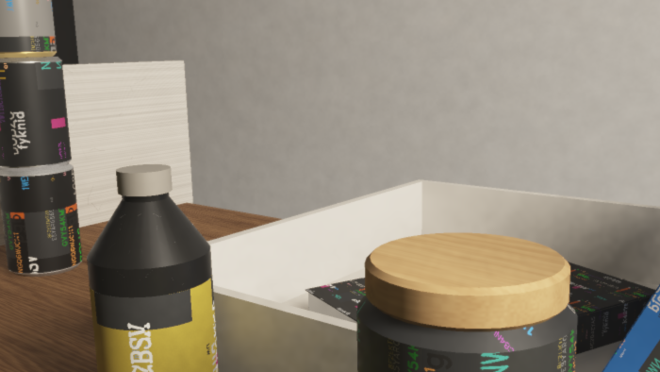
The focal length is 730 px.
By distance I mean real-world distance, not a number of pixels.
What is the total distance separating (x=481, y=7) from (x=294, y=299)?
2383 mm

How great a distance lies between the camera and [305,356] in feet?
1.37

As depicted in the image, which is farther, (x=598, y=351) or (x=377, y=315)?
(x=598, y=351)

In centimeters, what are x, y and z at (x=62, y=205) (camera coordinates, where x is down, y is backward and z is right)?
(2.0, -74.8, -27.3)

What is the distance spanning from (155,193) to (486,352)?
23.1cm

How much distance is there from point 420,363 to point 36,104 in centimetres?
59.1

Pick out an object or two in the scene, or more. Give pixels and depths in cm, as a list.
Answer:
- jar (466, 341): 23.1 cm
- can (40, 221): 73.6 cm
- bottle (154, 316): 39.3 cm

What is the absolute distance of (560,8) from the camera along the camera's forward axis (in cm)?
266.5

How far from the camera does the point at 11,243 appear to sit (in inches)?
29.27

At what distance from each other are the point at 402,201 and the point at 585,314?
294 mm

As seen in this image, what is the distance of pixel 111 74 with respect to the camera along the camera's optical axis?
0.97 meters

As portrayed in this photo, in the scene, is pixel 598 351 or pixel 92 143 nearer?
pixel 598 351

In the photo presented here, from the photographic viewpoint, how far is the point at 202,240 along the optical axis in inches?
16.51

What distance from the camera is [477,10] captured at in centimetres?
282.7

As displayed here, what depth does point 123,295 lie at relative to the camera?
39.0cm

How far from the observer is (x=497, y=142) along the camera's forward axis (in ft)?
9.43

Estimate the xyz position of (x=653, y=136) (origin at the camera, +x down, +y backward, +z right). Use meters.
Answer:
(-0.175, -2.571, 1.147)
